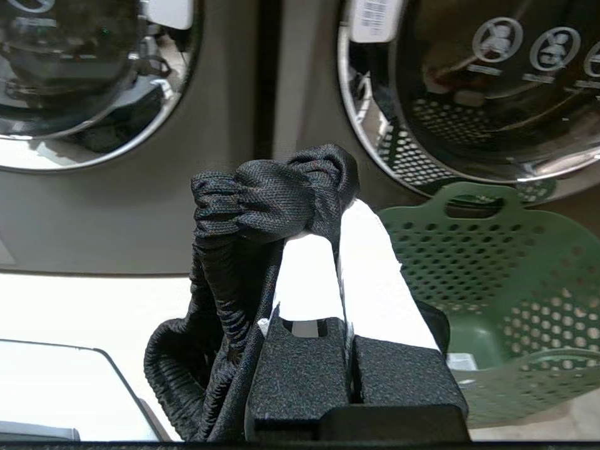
Tell me how far into the scene the spot at pixel (54, 205) sits, measured from the camera. Answer in millimetres. No need to be exact. -> 692 millimeters.
Out of the spot at pixel (49, 112) and the spot at pixel (87, 333), which one is the farther away? -> The spot at pixel (87, 333).
Let me know the depth of the spot at pixel (102, 115). Answer in millimetres. No need to be exact. -> 571 millimeters.
what's the real distance the spot at pixel (397, 131) to the spot at pixel (497, 209)
Answer in millimetres. No need to be exact. -> 225 millimeters.
